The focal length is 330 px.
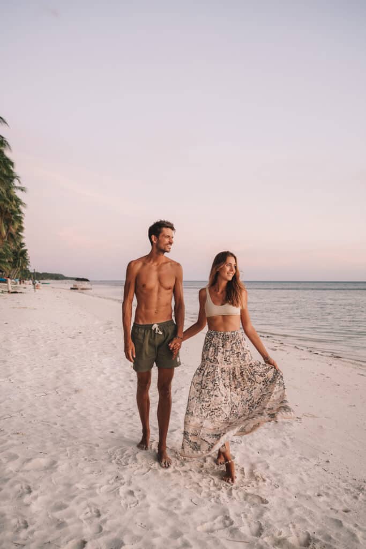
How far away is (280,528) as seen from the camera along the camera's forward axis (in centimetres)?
264

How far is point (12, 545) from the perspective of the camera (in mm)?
2299

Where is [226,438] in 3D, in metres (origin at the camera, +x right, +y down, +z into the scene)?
(0.41, 1.53, 3.12)

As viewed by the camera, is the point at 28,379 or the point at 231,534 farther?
the point at 28,379

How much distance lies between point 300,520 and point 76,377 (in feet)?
16.2

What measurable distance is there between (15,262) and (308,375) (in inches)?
2389

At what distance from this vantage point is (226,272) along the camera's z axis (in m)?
3.30

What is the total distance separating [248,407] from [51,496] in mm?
1912

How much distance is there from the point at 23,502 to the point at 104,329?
1003cm

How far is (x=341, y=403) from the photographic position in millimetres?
6059

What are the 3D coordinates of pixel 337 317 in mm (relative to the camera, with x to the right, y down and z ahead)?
(10216, 2856, 22094)

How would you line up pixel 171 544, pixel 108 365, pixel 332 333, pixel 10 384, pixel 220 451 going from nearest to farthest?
pixel 171 544 < pixel 220 451 < pixel 10 384 < pixel 108 365 < pixel 332 333

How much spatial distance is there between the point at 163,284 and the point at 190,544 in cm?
222

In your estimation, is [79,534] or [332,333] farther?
[332,333]

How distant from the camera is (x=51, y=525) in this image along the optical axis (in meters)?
2.52

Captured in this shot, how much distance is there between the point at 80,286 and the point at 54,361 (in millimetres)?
58555

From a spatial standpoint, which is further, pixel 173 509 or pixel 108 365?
pixel 108 365

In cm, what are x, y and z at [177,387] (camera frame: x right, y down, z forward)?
(-10, 214, 630)

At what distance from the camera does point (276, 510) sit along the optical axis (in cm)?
286

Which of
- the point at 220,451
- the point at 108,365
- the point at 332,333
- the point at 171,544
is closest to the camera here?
the point at 171,544

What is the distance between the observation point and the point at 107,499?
9.30 feet

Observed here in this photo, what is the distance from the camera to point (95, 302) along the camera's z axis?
31.1 meters

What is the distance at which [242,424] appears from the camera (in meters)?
3.23
